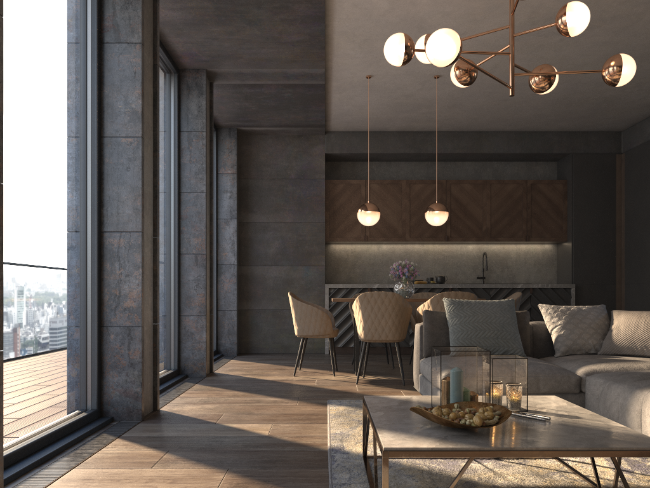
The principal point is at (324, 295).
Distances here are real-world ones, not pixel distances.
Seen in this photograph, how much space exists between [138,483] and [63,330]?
117cm

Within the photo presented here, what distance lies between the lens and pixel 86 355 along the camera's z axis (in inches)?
135

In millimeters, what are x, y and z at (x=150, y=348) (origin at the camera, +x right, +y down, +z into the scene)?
(-1192, 362, 3822)

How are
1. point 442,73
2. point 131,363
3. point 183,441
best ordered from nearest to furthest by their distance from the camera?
point 183,441
point 131,363
point 442,73

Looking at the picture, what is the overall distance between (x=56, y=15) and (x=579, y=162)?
6795 mm

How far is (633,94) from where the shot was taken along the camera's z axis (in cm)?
629

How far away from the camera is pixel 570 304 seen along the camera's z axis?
7.63 metres

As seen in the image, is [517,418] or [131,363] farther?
[131,363]

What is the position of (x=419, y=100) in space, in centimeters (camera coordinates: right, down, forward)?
(110, -226, 650)

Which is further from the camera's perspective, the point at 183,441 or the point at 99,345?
the point at 99,345

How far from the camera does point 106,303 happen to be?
11.7ft

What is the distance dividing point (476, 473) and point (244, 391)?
258 cm

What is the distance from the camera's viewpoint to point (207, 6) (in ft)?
14.1

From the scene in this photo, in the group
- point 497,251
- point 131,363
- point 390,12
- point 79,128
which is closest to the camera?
point 79,128

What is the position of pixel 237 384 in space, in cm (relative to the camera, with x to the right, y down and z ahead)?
(-78, 80, 502)

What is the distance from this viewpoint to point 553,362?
3891 mm

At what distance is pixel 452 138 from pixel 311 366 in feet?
12.4

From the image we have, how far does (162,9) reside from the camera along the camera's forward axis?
433 centimetres

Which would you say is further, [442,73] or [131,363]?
[442,73]

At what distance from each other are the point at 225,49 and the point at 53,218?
2.77 m

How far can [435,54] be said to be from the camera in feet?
9.59

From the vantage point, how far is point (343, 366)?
6.28 metres

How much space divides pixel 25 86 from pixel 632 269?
23.9 ft
